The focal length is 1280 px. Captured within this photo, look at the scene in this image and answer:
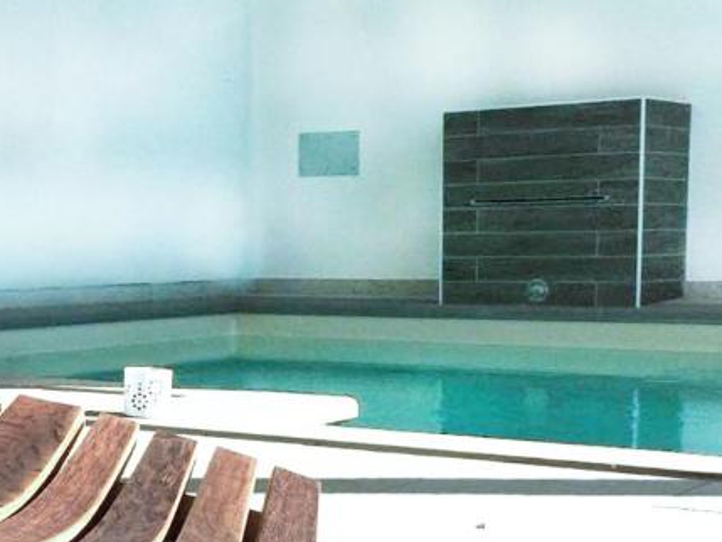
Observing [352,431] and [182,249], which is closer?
[352,431]

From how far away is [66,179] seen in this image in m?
9.56

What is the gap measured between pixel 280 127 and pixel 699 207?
11.8ft

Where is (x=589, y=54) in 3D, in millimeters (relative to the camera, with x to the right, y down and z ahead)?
(1643, -1574, 9739)

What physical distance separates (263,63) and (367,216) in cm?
170

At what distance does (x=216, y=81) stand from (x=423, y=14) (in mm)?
1803

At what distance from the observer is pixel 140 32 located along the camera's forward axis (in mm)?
10103

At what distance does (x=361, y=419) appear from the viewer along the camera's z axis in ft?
18.7

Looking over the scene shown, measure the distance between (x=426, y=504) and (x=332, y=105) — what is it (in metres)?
8.20

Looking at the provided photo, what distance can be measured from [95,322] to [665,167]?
3936 mm

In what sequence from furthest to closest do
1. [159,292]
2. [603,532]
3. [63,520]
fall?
[159,292], [603,532], [63,520]

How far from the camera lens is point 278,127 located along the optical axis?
11.1m

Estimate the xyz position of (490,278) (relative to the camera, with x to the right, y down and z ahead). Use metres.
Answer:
(0.88, 0.06, 9.08)

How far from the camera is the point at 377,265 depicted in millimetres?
10574

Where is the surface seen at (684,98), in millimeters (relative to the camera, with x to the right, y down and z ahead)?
(2214, -1194, 9359)

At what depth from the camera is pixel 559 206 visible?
879cm

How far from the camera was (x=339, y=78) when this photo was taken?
1075 cm

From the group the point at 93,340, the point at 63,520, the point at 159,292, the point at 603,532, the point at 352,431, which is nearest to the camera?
the point at 63,520

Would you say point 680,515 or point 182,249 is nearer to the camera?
point 680,515

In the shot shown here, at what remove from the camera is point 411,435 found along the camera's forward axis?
366cm

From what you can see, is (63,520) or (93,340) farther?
(93,340)

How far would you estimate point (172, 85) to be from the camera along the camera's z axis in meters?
10.4

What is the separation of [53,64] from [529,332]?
160 inches
